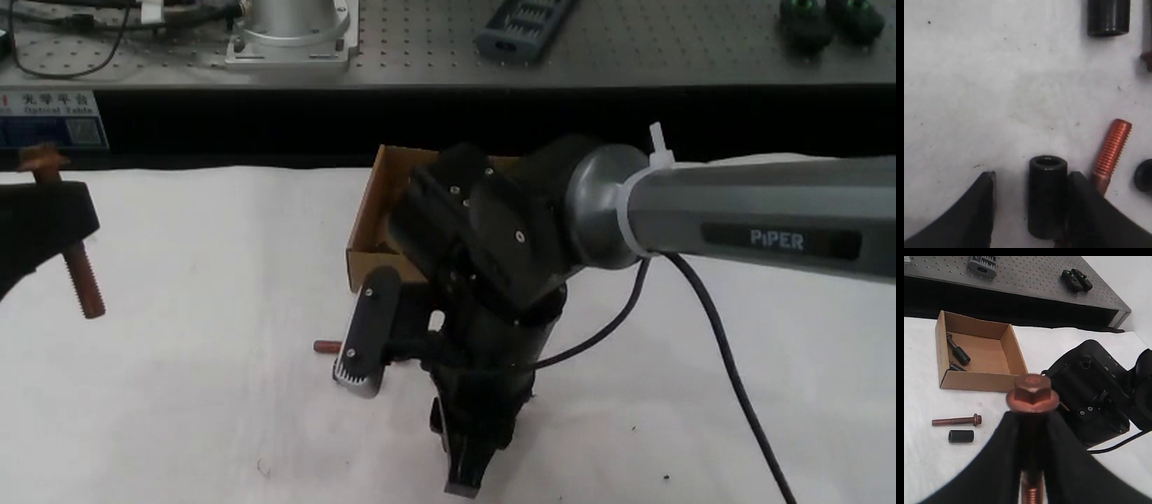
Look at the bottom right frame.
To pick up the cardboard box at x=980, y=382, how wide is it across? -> 158 mm.
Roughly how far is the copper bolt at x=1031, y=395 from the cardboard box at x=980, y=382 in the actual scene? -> 388 mm.
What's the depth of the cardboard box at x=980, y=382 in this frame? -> 478 mm.
